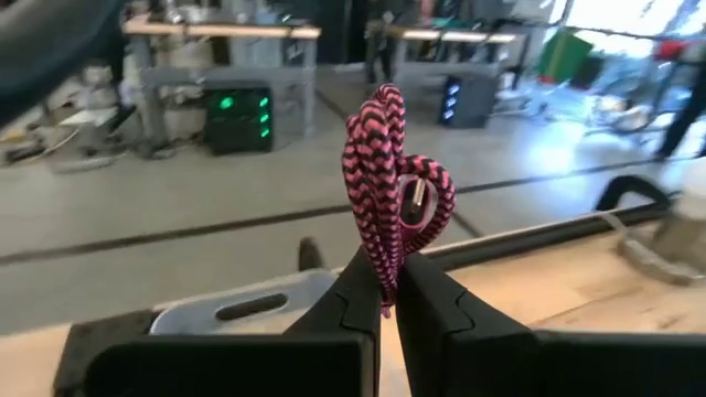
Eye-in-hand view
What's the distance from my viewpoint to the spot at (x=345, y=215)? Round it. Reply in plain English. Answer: From the viewpoint of this photo, the spot at (x=345, y=215) is 83in away.
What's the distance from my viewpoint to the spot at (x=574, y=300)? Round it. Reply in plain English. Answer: From the viewpoint of this photo, the spot at (x=574, y=300) is 16in away.
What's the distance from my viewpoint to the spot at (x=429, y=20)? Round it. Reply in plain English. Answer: From the viewpoint of this photo, the spot at (x=429, y=20) is 143in away.
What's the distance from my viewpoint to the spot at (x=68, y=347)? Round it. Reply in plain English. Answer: From the viewpoint of this photo, the spot at (x=68, y=347) is 11in away.
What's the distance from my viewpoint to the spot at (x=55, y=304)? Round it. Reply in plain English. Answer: From the viewpoint of this photo, the spot at (x=55, y=304) is 55in away.
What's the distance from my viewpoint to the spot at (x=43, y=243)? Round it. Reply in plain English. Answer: From the viewpoint of this photo, the spot at (x=43, y=243) is 67in away.
